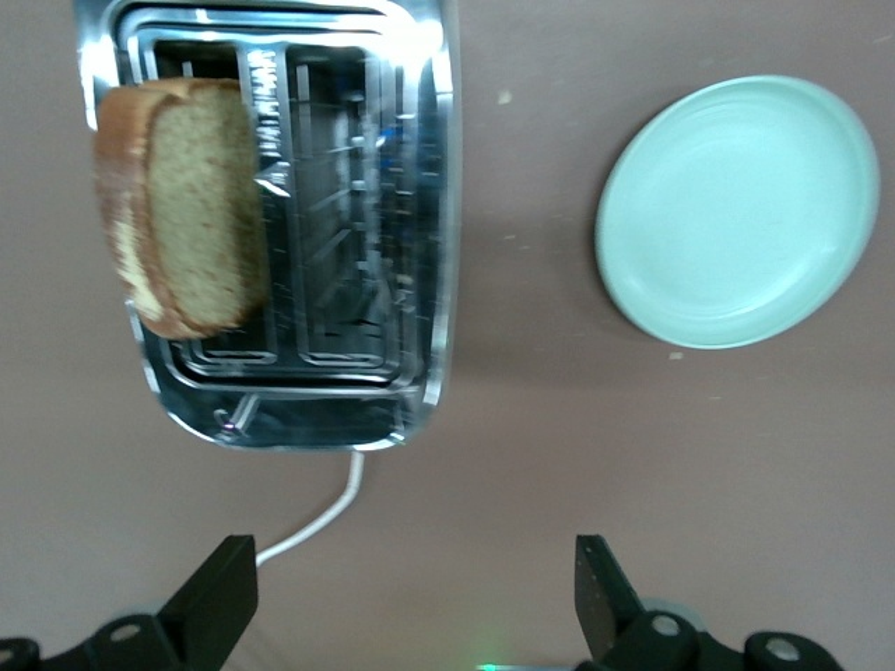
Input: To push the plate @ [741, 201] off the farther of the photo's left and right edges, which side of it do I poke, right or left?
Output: right
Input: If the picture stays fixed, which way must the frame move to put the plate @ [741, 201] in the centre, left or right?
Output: right
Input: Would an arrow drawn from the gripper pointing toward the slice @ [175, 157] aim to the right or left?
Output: left
